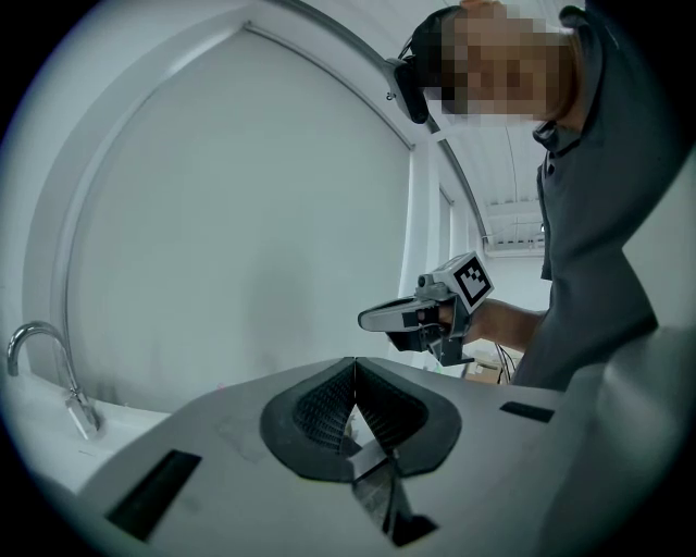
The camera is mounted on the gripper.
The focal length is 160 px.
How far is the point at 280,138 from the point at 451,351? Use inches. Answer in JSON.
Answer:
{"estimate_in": 34.0}
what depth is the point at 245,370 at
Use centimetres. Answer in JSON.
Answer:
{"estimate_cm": 49.3}
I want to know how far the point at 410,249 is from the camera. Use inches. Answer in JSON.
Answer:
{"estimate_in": 41.3}
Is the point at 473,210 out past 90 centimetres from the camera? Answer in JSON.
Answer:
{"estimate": true}
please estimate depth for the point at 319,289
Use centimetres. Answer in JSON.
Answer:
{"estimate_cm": 68.3}
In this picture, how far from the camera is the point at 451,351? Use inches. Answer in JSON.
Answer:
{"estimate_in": 8.5}
